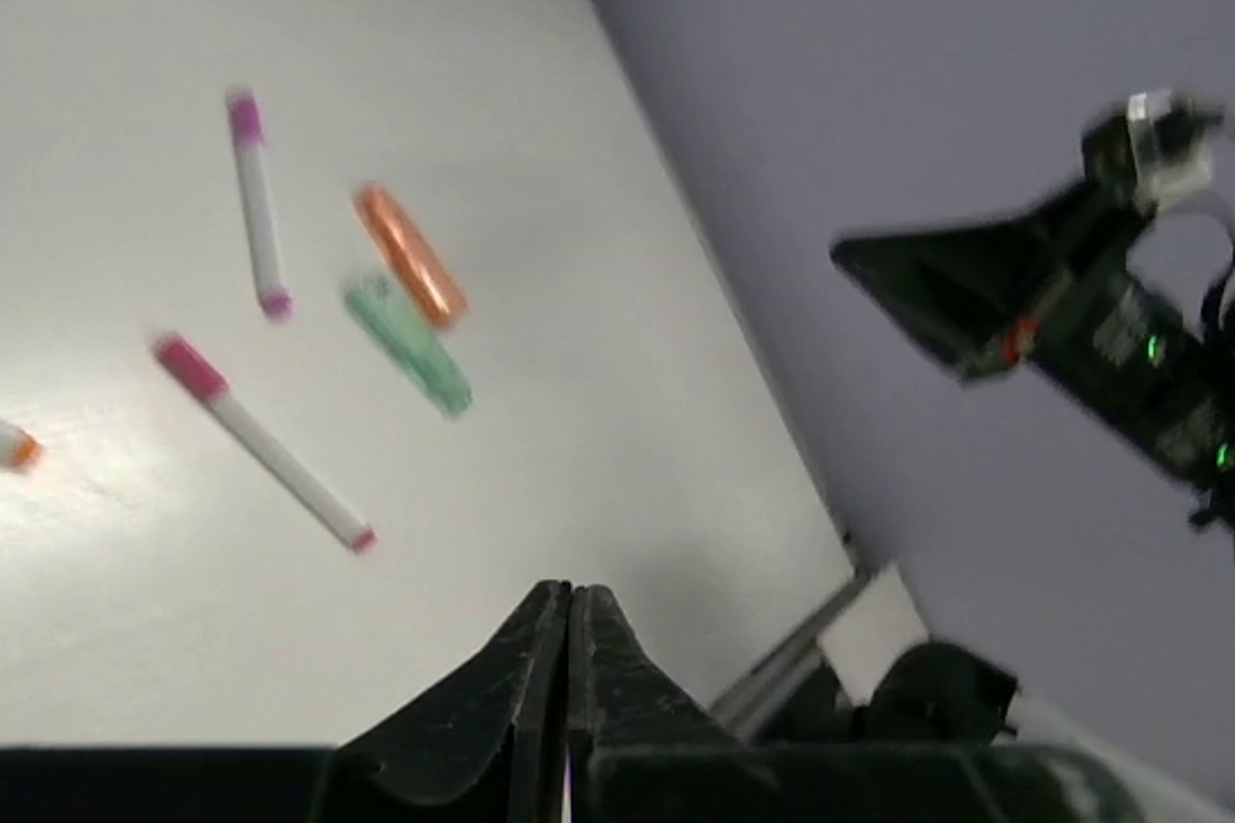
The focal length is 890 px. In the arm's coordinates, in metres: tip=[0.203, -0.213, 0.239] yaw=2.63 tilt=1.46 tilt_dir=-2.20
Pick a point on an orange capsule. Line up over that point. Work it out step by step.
Orange capsule: at (408, 255)
Spot straight below the gripper: (97, 800)
Offset right in the picture ≈ 0.074 m
Offset up in the picture ≈ 0.286 m
Picture right, in the arm's axes = (cos(yaw), sin(yaw)) = (cos(2.63), sin(2.63)) = (-0.872, 0.490)
Picture up, in the arm's axes = (-sin(yaw), cos(yaw)) = (-0.490, -0.872)
Move = offset right · picture right + offset up · picture up = 0.074 · (-0.872, 0.490) + 0.286 · (-0.490, -0.872) = (-0.205, -0.213) m
Goal = tip + move = (0.203, -0.213) + (-0.205, -0.213) = (-0.002, -0.426) m
Distance to move = √((-0.205)² + (-0.213)²) = 0.296 m
Lined up before the move (within 0.02 m)? 0.296 ≥ 0.02, so no
